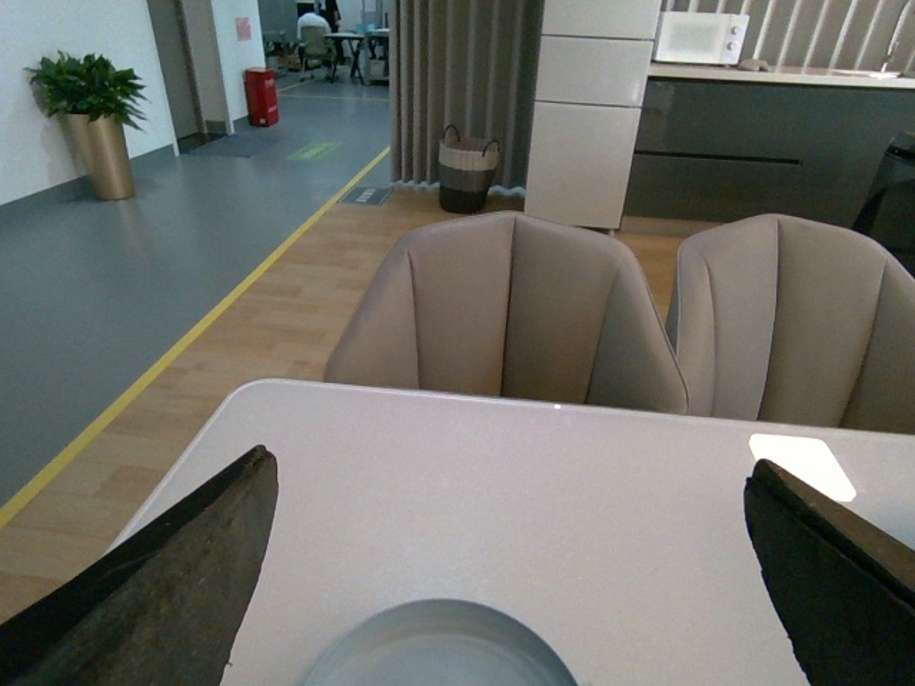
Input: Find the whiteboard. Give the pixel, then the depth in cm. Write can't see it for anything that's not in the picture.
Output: can't see it
Input: Give a pixel on the plate, and its distance along the optical axis in cm. Write can't see it for anything that's not in the picture.
Output: (x=436, y=649), 42.9 cm
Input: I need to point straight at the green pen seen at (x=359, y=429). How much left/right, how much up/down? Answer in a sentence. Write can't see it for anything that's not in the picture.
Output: can't see it
